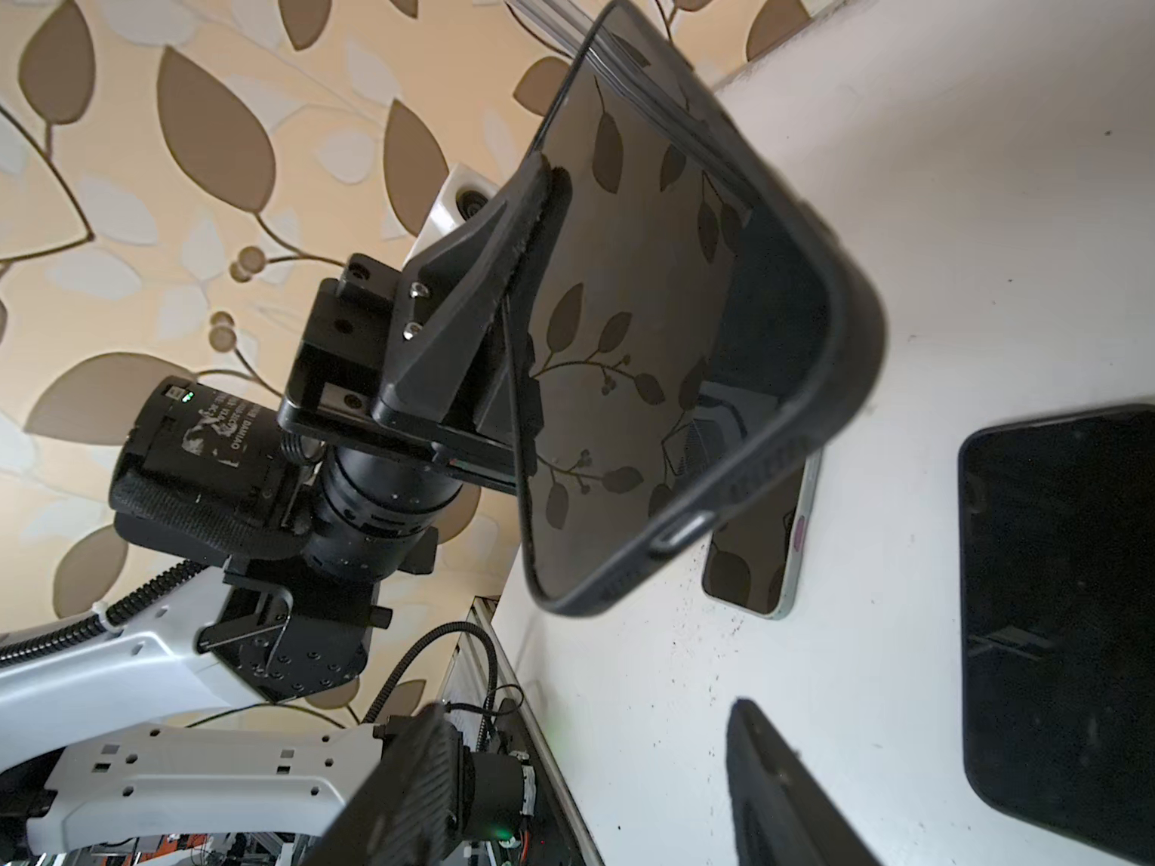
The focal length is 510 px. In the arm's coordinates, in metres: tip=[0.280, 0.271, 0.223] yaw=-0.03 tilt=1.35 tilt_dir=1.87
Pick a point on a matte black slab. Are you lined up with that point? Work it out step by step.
Matte black slab: at (1100, 627)
Where the gripper would land if lowered vertically: (1043, 809)
Error right in the image ≈ 0.046 m
Error up in the image ≈ 0.048 m
Image right, in the arm's axes = (cos(yaw), sin(yaw)) = (cos(-0.03), sin(-0.03)) = (1.000, -0.030)
Image up, in the arm's axes = (-sin(yaw), cos(yaw)) = (0.030, 1.000)
Move = error right · image right + error up · image up = 0.046 · (1.000, -0.030) + 0.048 · (0.030, 1.000) = (0.047, 0.047) m
New position = tip + move = (0.280, 0.271) + (0.047, 0.047) = (0.327, 0.318) m
Length of the move = √(0.047² + 0.047²) = 0.066 m
Lined up (within 0.02 m)? 0.066 ≥ 0.02, so no
